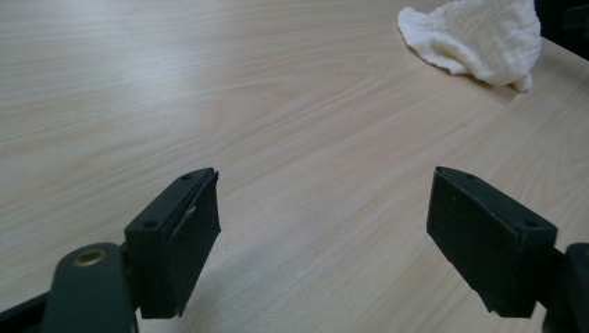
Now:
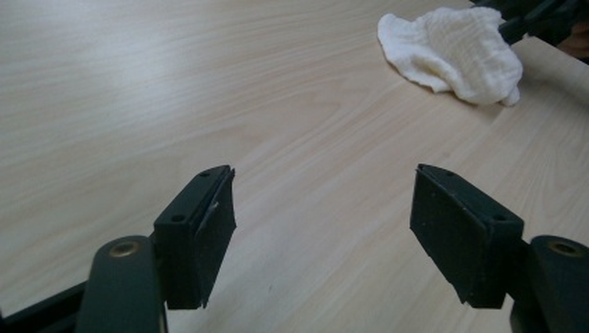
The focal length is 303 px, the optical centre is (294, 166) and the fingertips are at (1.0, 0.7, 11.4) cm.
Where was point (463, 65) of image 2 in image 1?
[481, 48]
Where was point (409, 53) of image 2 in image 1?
[428, 37]
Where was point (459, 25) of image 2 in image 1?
[479, 9]
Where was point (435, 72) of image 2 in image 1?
[453, 56]
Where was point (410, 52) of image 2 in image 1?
[429, 36]
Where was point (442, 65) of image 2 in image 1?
[460, 48]
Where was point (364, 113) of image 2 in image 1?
[386, 85]
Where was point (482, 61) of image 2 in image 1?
[502, 41]
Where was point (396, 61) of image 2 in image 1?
[416, 45]
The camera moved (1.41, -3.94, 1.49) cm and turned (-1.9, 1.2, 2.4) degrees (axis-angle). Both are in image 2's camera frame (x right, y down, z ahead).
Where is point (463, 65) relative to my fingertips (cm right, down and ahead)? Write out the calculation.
Same point in image 1: (481, 48)
Lens distortion: small
Corrected for the turn = (481, 48) rotated by (1.9, -1.2, -2.4) degrees = (470, 30)
Shift in y = 30 - 65 = -35 px
Pixels from centre = 30 - 166 = -136 px
Depth = (focal length × move down - pixels from centre × move ahead) / shift = (303 × (-3.94) - (-136) × 1.49) / (-35) = (-1193.82 - (-202.64)) / (-35) = -991.18 / (-35) = 28.3 cm
Right of the camera ≈ 16.0 cm
Down from the camera ≈ -9.5 cm
Offset = (right, down, depth) - fingertips = (16.0, -9.5, 28.3) - (1.0, 0.7, 11.4) = (15.0, -10.2, 16.9) cm
Would the fingertips close on that exact spot? no
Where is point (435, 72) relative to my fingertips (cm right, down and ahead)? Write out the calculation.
Same point in image 1: (453, 56)
Lens distortion: small
Corrected for the turn = (453, 56) rotated by (1.9, -1.2, -2.4) degrees = (442, 39)
Shift in y = 39 - 72 = -33 px
Pixels from centre = 39 - 166 = -127 px
Depth = (focal length × move down - pixels from centre × move ahead) / shift = (303 × (-3.94) - (-127) × 1.49) / (-33) = (-1193.82 - (-189.23)) / (-33) = -1004.59 / (-33) = 30.4 cm
Right of the camera = (x - centre x) × depth / focal length = (435 - 294) × 30.4 / 303 = 14.1 cm
Down from the camera = (y - centre y) × depth / focal length = (72 - 166) × 30.4 / 303 = -9.4 cm
Offset = (right, down, depth) - fingertips = (14.1, -9.4, 30.4) - (1.0, 0.7, 11.4) = (13.1, -10.1, 19.0) cm
Would the fingertips close on that exact spot? no
